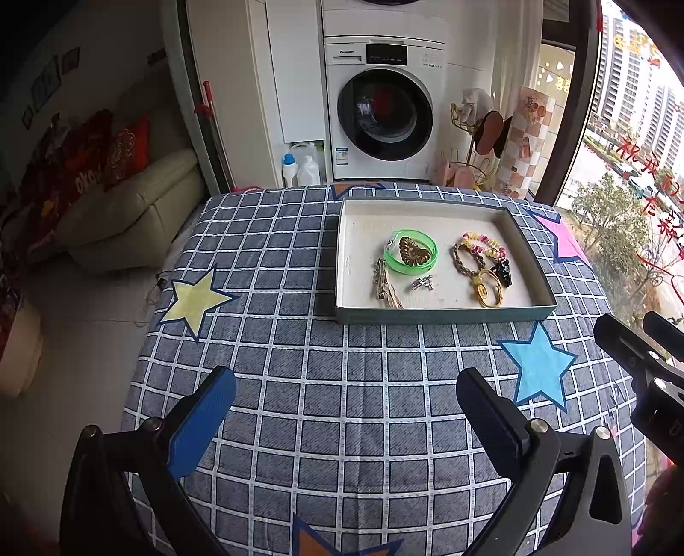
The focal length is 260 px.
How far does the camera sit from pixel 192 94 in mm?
750

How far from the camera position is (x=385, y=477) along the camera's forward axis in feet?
0.658

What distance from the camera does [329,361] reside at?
27.7 centimetres

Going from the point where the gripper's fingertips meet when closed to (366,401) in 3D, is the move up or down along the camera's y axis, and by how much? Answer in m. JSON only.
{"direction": "down", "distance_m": 0.074}

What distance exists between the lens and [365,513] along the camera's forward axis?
7.03 inches

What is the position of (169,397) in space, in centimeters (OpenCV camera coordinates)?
(-21.2, 12.7, 24.8)

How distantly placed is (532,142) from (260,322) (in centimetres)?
114.4

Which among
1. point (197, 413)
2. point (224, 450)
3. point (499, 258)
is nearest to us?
point (197, 413)

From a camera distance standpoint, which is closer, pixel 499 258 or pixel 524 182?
pixel 499 258

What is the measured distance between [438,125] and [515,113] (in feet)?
1.694

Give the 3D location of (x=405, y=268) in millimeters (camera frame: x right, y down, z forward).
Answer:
(77, -30, 330)

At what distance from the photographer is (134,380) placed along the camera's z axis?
0.254 meters

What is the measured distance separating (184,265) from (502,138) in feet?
4.242

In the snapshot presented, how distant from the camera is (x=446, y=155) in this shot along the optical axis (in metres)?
1.307

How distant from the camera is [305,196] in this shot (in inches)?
18.28

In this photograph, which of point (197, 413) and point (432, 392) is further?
point (432, 392)

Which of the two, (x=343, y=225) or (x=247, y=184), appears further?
(x=247, y=184)

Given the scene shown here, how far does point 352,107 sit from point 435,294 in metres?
1.189

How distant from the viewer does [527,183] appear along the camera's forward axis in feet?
2.935

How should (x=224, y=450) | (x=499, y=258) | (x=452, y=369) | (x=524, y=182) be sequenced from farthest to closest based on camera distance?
(x=524, y=182)
(x=499, y=258)
(x=452, y=369)
(x=224, y=450)

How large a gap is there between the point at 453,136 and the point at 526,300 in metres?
1.317

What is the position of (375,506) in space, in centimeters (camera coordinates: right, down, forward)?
(2.8, 19.6, 18.2)

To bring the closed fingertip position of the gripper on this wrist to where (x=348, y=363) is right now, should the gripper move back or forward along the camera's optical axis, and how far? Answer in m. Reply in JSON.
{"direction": "forward", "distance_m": 0.145}

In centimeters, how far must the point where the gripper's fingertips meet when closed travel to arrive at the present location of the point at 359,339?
16.3

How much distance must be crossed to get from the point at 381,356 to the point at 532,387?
190mm

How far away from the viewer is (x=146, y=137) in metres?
0.934

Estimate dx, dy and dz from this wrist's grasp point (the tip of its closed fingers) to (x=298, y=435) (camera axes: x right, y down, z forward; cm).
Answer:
(-4.5, 10.6, 9.9)
